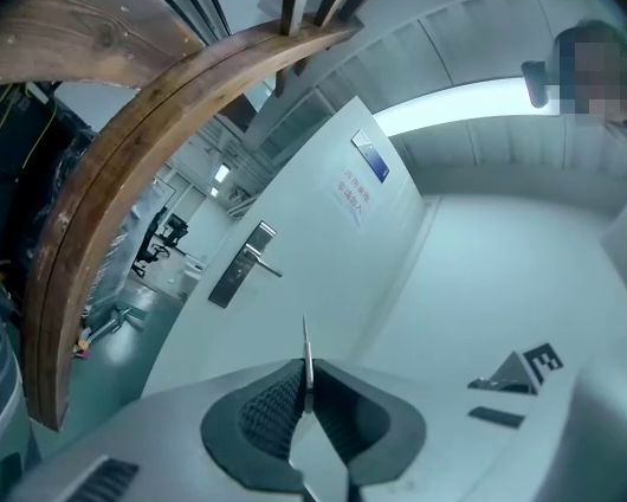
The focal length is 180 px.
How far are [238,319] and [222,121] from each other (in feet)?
8.725

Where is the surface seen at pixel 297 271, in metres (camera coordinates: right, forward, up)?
(-0.064, 0.712, -0.083)

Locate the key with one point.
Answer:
(306, 348)

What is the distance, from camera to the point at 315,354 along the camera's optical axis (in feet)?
2.589

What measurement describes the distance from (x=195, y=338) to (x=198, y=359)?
95mm

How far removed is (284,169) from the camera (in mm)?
656

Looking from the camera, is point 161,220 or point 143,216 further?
point 161,220

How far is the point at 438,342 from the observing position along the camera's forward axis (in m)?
0.708

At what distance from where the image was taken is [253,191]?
12.729ft

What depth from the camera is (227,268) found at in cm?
57.2

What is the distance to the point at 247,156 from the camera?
2576mm

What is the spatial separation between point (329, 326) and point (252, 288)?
427 mm

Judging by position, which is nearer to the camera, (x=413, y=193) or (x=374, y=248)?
(x=374, y=248)

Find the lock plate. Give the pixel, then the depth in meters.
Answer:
(240, 270), 0.595 meters

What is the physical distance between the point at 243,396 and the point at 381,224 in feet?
3.281

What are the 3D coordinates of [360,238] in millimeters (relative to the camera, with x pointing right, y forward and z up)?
(230, 871, 63)

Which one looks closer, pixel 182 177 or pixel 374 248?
pixel 374 248

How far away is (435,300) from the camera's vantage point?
2.734 feet

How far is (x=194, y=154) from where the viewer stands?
134.06 inches
